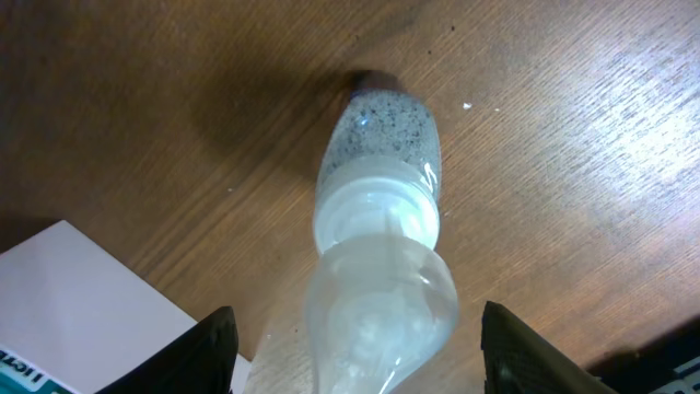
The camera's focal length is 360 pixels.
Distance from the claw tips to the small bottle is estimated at 2.4 cm.
